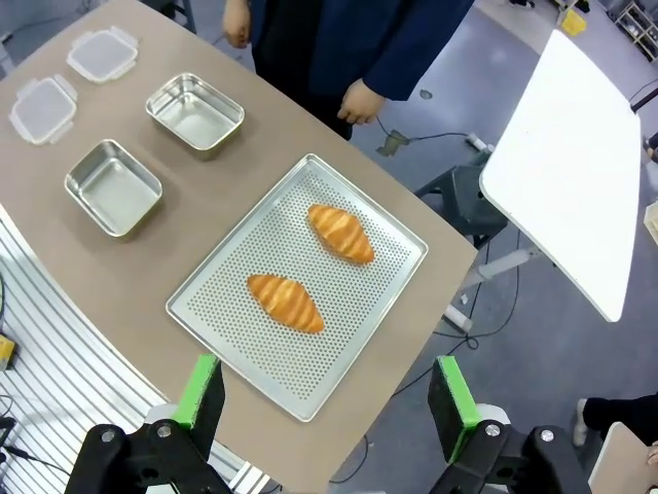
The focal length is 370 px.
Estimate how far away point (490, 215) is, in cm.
137.3
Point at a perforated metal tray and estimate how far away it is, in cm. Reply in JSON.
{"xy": [295, 367], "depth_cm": 60.6}
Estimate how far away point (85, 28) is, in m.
0.712
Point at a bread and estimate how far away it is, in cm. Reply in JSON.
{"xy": [284, 298], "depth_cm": 59.0}
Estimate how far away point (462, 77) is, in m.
2.223
